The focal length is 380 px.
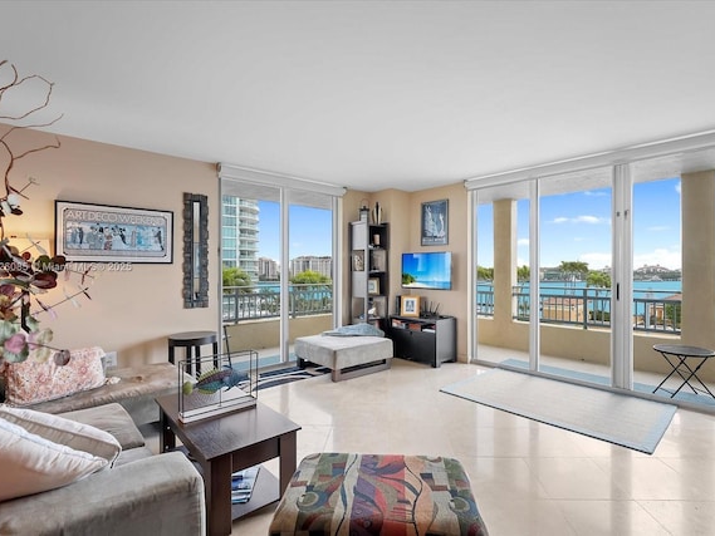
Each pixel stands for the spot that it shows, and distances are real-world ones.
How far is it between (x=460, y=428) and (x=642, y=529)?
51.4 inches

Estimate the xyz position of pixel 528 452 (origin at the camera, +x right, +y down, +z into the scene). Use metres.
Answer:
(1.20, 1.30, 2.59)

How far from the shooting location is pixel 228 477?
1.84 meters

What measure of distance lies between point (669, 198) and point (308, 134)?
361 cm

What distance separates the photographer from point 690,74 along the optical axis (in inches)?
86.1

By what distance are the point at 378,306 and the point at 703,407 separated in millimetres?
3691

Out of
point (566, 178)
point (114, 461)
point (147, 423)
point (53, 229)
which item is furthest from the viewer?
point (566, 178)

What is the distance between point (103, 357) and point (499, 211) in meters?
4.60

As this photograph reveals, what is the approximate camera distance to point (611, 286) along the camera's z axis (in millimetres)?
3819

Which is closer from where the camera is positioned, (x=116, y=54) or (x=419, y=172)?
(x=116, y=54)

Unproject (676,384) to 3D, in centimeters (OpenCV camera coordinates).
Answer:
(324, 118, 368)

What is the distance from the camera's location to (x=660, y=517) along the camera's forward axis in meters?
1.89

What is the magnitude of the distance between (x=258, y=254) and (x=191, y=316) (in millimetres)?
1078

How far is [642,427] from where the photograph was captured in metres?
2.92

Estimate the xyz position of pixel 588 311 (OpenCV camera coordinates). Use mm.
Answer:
(2767, 524, 4379)

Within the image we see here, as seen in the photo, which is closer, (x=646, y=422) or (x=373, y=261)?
(x=646, y=422)

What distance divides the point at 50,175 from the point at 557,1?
398 cm

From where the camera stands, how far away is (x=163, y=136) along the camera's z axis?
135 inches

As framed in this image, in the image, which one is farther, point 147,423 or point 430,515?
point 147,423

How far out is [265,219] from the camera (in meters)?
4.81

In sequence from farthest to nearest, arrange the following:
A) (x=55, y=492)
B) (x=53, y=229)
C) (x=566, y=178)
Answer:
(x=566, y=178) > (x=53, y=229) > (x=55, y=492)

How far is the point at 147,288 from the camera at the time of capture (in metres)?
3.86

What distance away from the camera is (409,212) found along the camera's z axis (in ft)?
18.9
